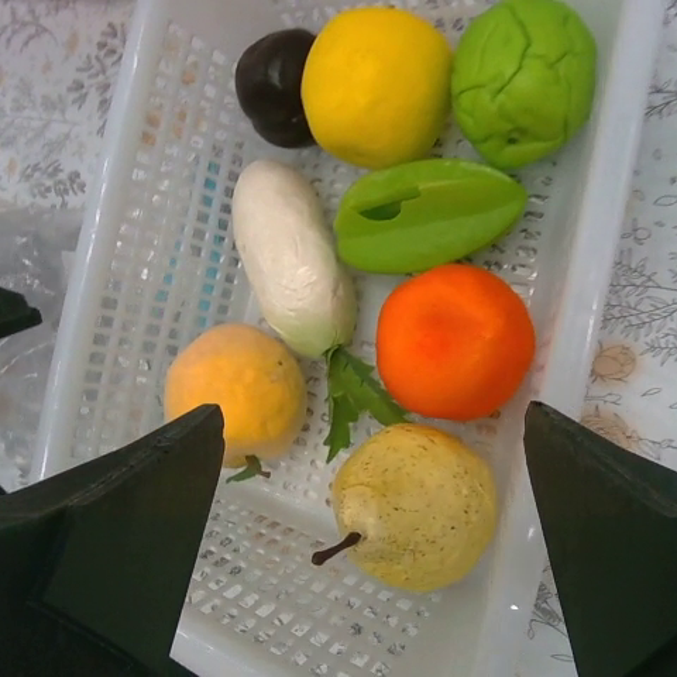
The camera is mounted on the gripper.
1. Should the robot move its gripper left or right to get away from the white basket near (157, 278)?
right
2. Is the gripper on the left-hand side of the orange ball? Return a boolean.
true
